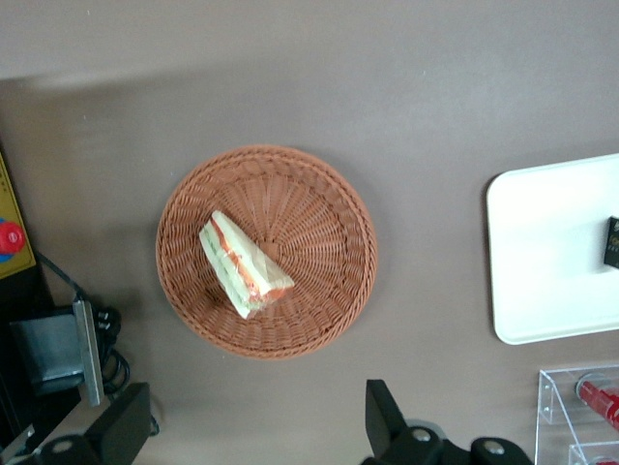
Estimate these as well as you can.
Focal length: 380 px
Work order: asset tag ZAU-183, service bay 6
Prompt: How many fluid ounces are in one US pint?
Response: 16 US fluid ounces

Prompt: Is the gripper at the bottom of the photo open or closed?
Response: The gripper is open, with its two fingers spread apart.

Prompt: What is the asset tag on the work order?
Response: ZAU-183

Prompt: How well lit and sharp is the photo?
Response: The photo is evenly lit with soft shadows, and the main objects are reasonably clear.

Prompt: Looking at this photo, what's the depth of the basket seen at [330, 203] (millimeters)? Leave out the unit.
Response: 516

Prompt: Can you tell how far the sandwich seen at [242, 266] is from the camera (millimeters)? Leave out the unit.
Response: 454

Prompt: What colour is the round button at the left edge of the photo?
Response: Red

